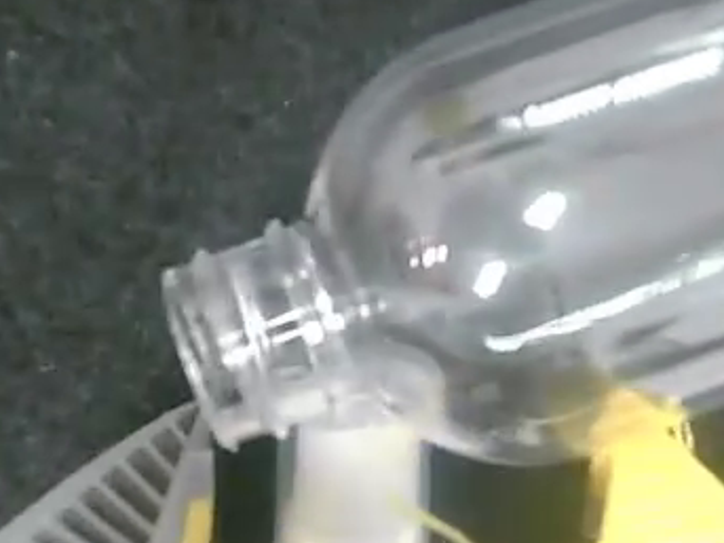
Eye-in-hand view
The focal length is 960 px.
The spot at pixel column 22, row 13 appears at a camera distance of 4.2 in.
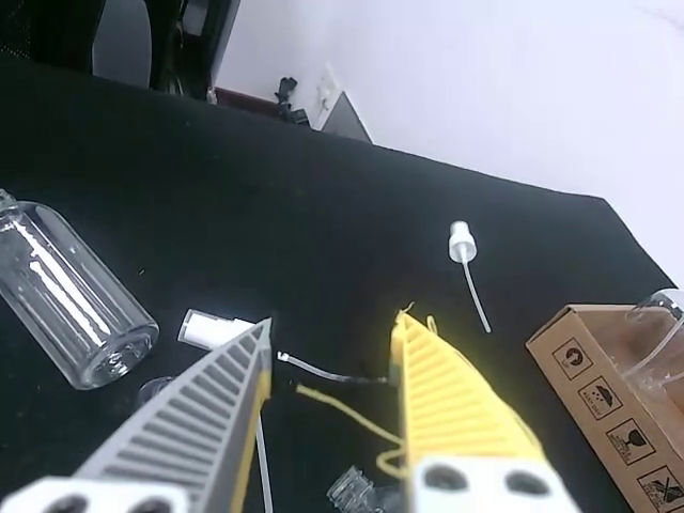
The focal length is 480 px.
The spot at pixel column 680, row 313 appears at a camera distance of 16.3 in.
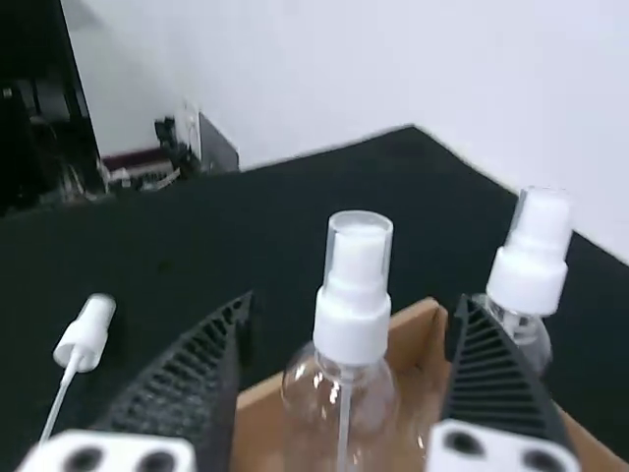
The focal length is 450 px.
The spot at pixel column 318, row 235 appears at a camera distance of 12.1 in.
